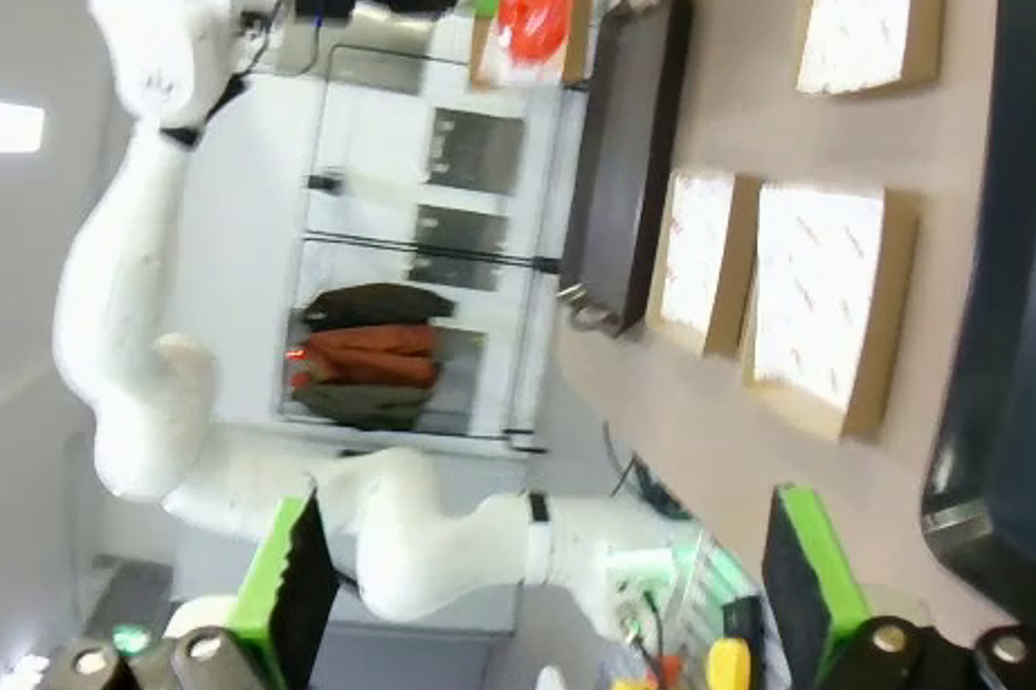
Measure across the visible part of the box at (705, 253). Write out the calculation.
Actual size ≈ 15.2 cm
Edges: (690, 350), (719, 171)
Size in pixels = √((719 − 690)² + (350 − 171)²) = 181 px
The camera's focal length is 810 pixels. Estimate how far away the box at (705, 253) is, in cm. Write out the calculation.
Distance from the camera = focal length × actual size ÷ size in pixels = 810 × 15.2 ÷ 181 = 68.0 cm
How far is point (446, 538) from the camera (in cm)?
91.4
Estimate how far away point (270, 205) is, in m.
4.176
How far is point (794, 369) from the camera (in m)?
0.529
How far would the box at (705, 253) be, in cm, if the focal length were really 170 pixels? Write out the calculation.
Distance from the camera = focal length × actual size ÷ size in pixels = 170 × 15.2 ÷ 181 = 14.3 cm
